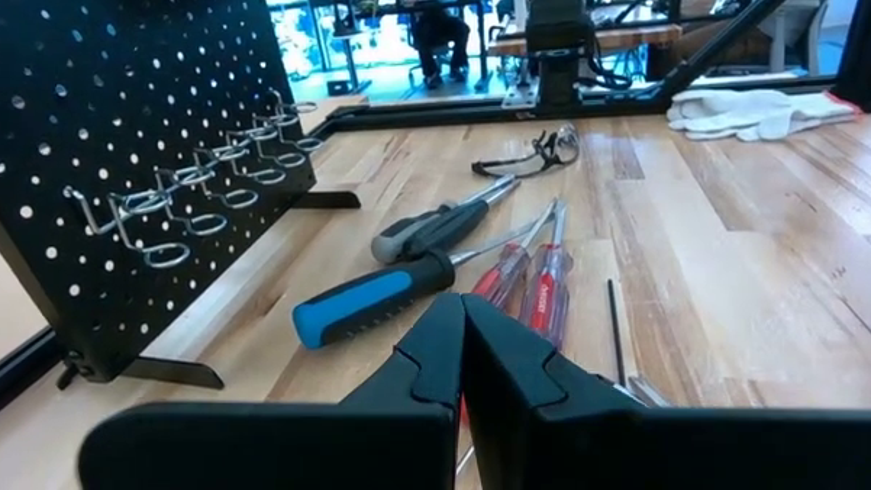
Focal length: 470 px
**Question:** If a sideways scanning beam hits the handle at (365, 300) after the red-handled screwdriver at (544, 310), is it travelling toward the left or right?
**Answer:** Left.

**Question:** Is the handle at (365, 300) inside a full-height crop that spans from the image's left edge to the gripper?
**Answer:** Yes.

